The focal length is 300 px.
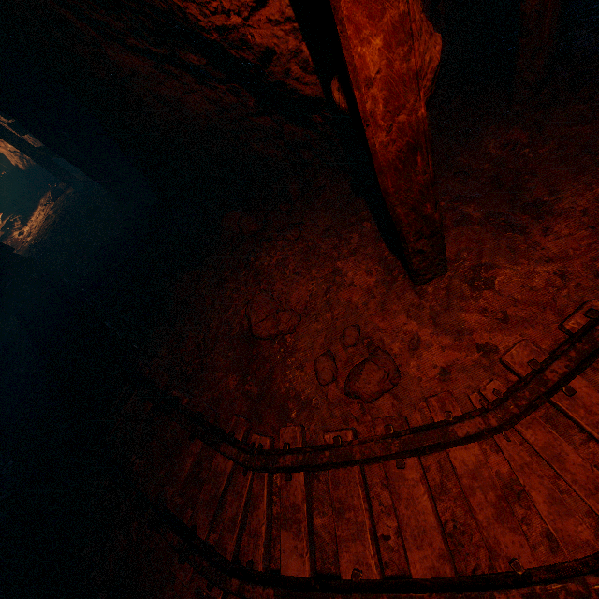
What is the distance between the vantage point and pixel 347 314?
254cm

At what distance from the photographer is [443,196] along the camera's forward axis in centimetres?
258

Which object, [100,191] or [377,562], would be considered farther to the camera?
[100,191]

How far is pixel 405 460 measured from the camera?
1866mm

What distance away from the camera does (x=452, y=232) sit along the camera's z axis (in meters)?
2.33

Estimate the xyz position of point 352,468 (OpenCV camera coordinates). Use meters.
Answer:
(0.35, 1.12, 1.98)

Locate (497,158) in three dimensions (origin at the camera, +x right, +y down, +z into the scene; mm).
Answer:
(1705, -1213, 2580)

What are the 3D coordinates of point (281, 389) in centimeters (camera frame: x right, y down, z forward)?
(-15, 76, 252)

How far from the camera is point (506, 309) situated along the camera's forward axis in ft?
6.62

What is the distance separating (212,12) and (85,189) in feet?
21.9

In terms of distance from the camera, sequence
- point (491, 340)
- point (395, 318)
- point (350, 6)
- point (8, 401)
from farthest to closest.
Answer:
1. point (8, 401)
2. point (395, 318)
3. point (491, 340)
4. point (350, 6)

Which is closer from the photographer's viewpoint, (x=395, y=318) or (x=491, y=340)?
(x=491, y=340)

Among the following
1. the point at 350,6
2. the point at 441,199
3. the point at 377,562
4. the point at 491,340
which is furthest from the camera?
the point at 441,199

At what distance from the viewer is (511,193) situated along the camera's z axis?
2.38m

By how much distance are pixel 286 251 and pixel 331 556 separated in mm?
2461

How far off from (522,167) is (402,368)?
1906 mm

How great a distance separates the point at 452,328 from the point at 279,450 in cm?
155

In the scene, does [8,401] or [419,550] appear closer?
[419,550]

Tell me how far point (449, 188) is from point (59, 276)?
6349 millimetres

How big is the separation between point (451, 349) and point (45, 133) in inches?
227

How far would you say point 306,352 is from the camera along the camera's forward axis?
2576 mm

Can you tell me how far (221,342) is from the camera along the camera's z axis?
298 cm

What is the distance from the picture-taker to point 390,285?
2.52m
